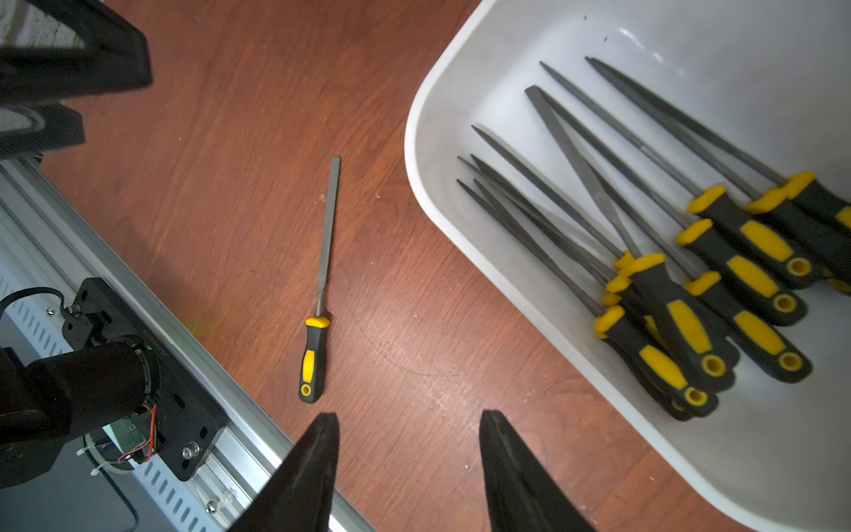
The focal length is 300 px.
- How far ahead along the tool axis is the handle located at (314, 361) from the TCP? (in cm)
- 10.4 cm
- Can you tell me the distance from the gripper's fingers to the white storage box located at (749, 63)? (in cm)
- 22.9 cm
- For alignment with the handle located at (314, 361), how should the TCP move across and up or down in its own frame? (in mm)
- Left: 75 mm, down: 71 mm
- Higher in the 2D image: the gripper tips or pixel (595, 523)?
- The gripper tips
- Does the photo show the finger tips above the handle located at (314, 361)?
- No
